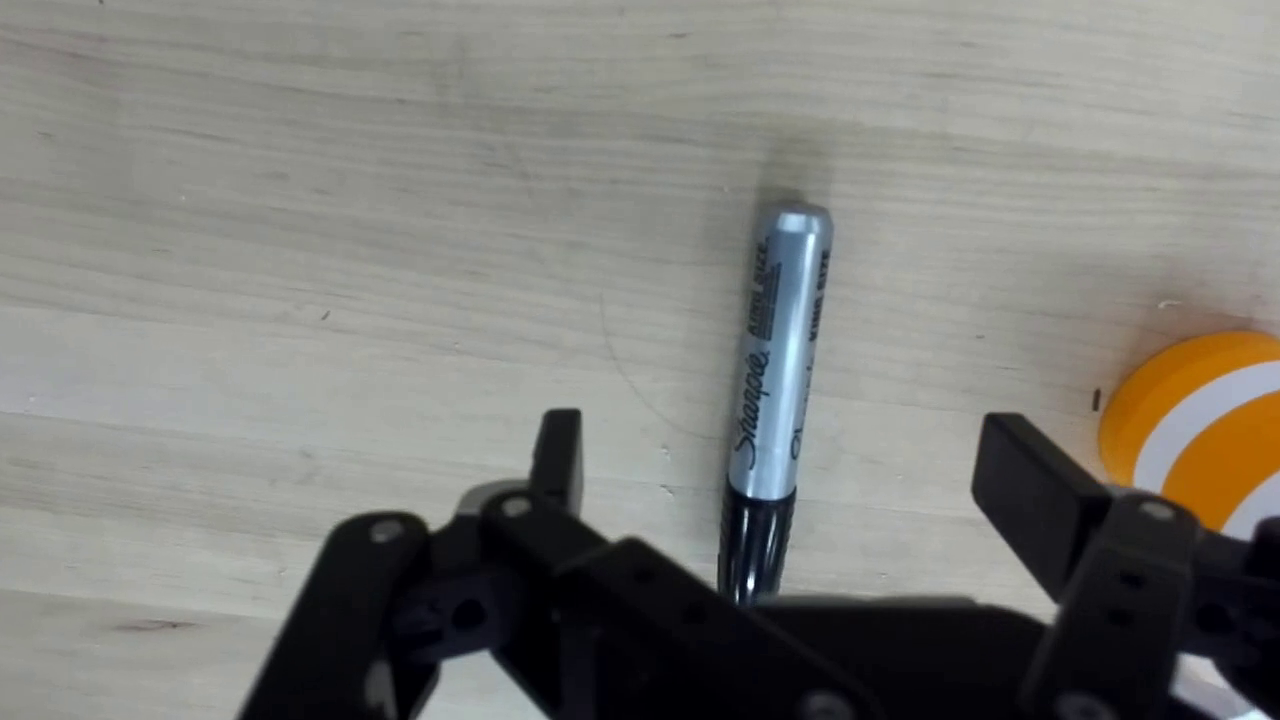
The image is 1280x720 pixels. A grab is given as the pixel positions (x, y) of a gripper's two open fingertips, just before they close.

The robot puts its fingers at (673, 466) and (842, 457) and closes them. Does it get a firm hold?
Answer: Yes

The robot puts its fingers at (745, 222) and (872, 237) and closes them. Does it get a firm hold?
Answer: No

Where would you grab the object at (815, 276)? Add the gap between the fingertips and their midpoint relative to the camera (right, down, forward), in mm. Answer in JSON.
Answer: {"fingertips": [[698, 396], [832, 405]], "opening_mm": 43, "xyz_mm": [39, 12, 236]}

